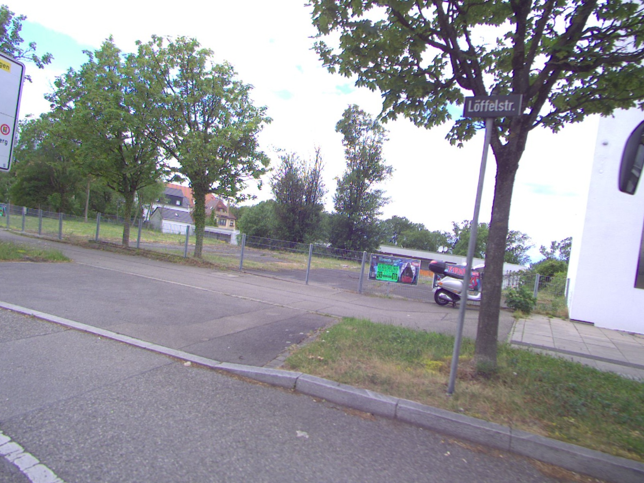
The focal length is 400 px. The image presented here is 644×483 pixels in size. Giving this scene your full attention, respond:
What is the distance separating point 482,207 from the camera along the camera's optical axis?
151 inches

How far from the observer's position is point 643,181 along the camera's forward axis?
9.73 ft

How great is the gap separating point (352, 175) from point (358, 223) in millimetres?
4346

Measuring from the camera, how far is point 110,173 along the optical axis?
16480 mm

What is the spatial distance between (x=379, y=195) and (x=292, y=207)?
346 inches

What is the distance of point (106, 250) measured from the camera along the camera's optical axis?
15313mm

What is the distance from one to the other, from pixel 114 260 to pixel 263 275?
4.62m

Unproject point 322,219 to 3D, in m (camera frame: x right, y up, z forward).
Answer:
(0.08, 2.15, 40.33)

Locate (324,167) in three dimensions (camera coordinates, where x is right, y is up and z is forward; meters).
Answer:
(0.23, 7.10, 39.81)

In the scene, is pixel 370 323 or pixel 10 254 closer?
pixel 370 323

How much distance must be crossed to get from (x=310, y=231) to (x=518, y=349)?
1311 inches

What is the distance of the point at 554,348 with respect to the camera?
6.33 metres

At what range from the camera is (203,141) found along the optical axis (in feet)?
47.6

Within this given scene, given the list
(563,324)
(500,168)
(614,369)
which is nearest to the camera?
(500,168)

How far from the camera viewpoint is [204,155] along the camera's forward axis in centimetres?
1335

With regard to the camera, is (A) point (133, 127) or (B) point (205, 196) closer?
(A) point (133, 127)

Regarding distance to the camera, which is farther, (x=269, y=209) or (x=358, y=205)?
(x=269, y=209)

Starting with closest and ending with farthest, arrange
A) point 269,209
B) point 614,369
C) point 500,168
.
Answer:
point 500,168, point 614,369, point 269,209

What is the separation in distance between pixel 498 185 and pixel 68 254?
13.0 meters

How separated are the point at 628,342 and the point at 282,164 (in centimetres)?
3547

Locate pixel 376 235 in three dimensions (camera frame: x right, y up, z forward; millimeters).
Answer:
(5384, 554, 38578)

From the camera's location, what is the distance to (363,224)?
123ft

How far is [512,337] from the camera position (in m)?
6.98
